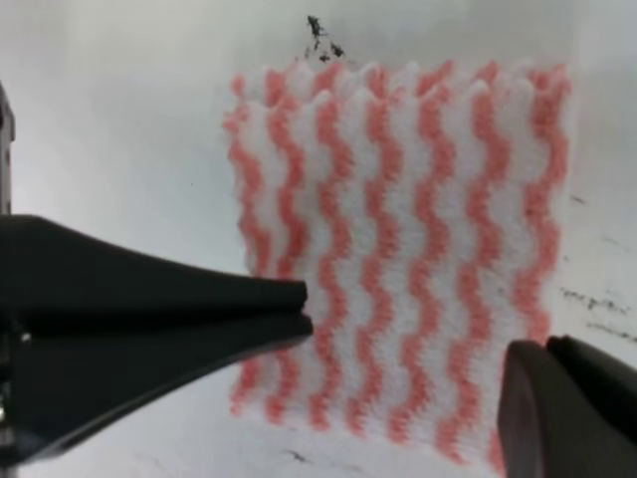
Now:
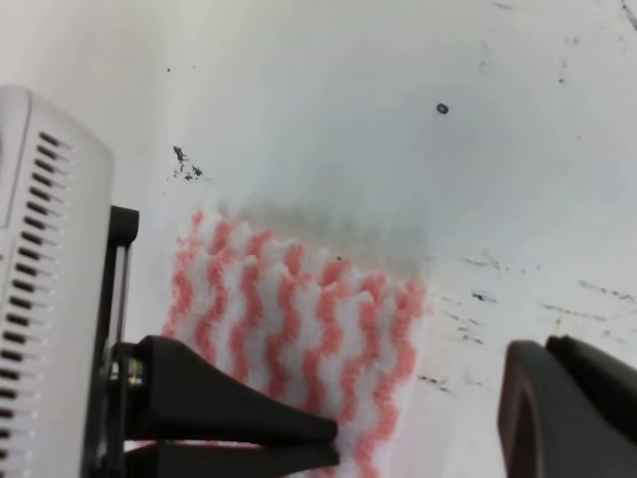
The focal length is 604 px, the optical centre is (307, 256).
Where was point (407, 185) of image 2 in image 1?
[636, 82]
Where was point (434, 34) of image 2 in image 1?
out of view
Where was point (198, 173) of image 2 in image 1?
[338, 53]
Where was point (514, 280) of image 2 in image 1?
out of view
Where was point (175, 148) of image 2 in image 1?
[310, 19]
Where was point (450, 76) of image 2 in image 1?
out of view
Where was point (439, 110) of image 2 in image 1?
out of view
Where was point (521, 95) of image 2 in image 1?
out of view
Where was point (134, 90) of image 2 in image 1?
out of view
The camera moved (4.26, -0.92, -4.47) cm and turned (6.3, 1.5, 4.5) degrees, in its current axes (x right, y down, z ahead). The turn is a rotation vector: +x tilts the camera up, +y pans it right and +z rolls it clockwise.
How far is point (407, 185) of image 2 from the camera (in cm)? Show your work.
Same point in image 1: (636, 82)
Lens distortion: small
With the camera's turn undone = (636, 82) rotated by (-6.3, -1.5, -4.5) degrees = (596, 130)
Shift in x = 596 - 407 = 189 px
Pixels from centre = 596 - 307 = 289 px
Depth = (focal length * move right - pixels from centre * move ahead) / shift = (604 * 4.26 - 289 * (-4.47)) / 189 = (2573.04 - (-1291.83)) / 189 = 3864.87 / 189 = 20.4 cm
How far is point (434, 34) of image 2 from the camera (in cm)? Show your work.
Same point in image 1: out of view, so can't triangulate
Depth: about 20.1 cm
